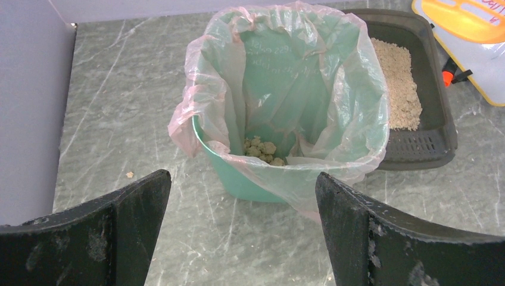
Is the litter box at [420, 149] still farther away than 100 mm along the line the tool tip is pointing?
Yes

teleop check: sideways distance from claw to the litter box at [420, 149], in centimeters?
30.9 cm right to line up with the litter box at [420, 149].

